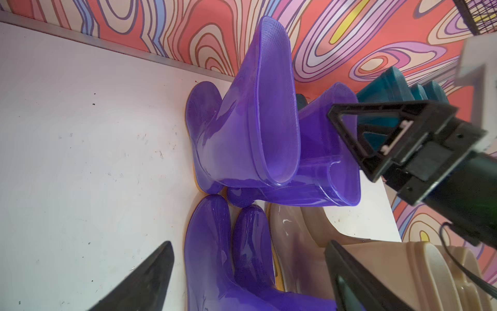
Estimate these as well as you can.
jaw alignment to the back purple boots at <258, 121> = 7 mm to the right, 45 mm up
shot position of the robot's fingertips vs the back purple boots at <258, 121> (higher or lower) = lower
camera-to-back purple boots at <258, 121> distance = 143 mm
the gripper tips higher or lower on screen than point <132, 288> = higher
